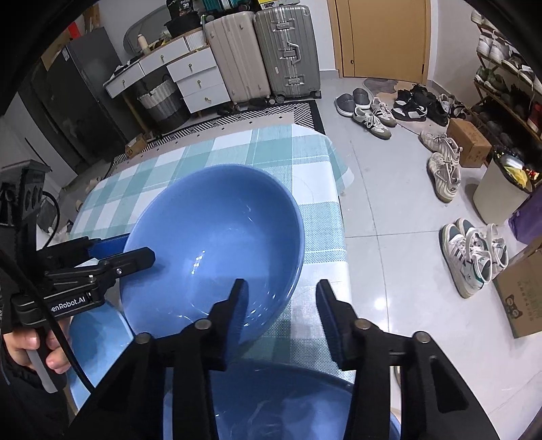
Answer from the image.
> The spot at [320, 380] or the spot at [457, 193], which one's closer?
the spot at [320, 380]
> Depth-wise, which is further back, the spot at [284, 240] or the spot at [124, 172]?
the spot at [124, 172]
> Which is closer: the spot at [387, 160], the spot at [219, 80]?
the spot at [387, 160]
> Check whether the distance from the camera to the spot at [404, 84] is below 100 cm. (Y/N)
N
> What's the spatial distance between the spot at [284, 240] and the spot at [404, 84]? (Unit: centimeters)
237.6 cm
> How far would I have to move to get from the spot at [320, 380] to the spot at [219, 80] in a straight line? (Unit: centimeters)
178.9 cm
